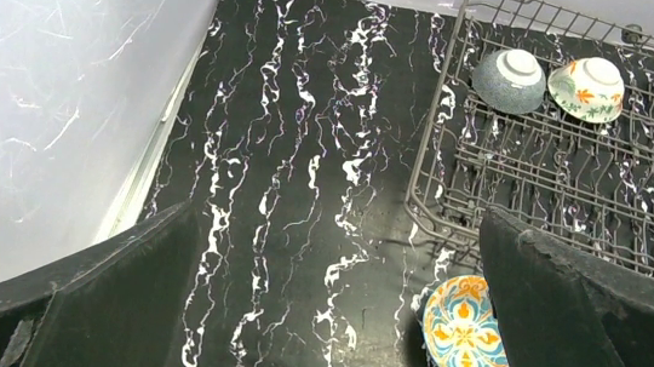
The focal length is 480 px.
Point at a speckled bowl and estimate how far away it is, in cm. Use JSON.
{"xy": [510, 81], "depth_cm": 70.4}
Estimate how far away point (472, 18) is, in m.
0.840
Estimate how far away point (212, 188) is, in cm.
61.7
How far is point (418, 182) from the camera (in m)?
0.657
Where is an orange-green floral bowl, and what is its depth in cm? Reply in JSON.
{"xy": [462, 333], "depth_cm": 54.4}
